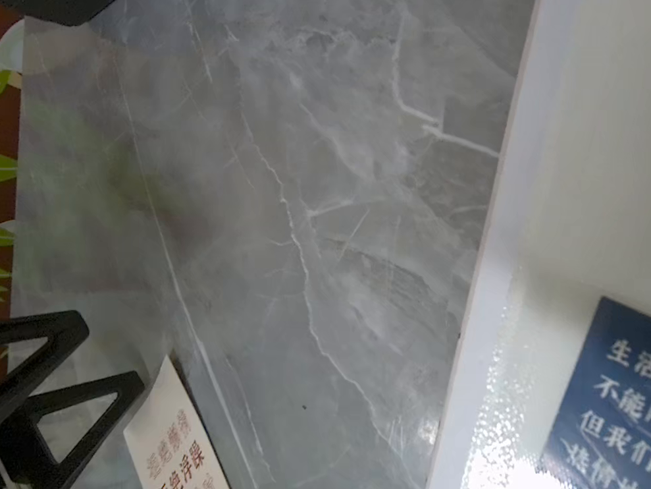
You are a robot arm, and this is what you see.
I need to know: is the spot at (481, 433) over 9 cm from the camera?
yes
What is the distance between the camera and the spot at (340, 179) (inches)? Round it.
The spot at (340, 179) sits about 8 in away.
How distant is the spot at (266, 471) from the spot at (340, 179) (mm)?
149 mm or so.
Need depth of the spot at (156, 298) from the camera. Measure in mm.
The camera is 327 mm from the spot at (156, 298).
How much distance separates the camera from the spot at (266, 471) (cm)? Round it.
I'd say 24 cm.
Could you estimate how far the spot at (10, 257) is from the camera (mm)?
The camera is 615 mm from the spot at (10, 257).
